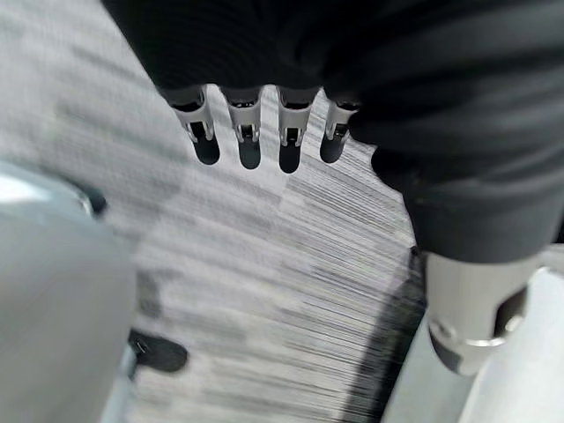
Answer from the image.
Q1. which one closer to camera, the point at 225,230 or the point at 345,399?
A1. the point at 225,230

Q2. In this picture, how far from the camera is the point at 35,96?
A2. 52.0 cm

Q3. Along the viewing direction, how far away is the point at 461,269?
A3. 7.7 cm

